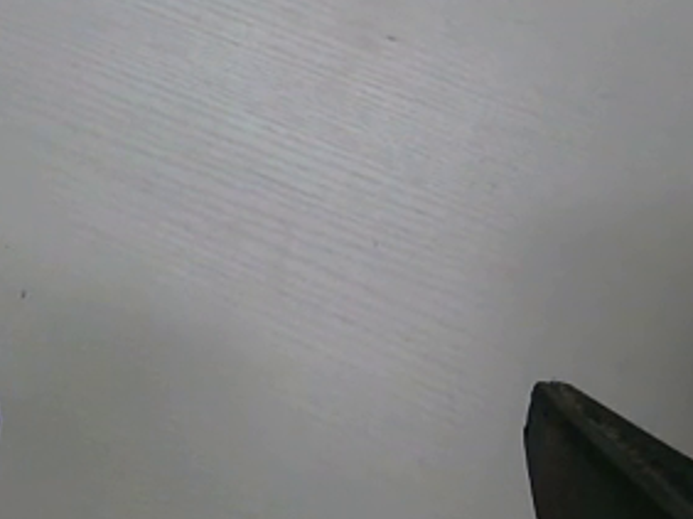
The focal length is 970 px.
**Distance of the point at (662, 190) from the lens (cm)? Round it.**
It's 43 centimetres away.

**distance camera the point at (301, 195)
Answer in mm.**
That's 396 millimetres.

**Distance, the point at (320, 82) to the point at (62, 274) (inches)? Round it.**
The distance is about 5 inches.

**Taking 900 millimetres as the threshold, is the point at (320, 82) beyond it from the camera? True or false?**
False

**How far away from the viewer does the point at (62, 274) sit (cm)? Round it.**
It's 38 centimetres away.

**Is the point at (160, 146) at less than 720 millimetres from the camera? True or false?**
True

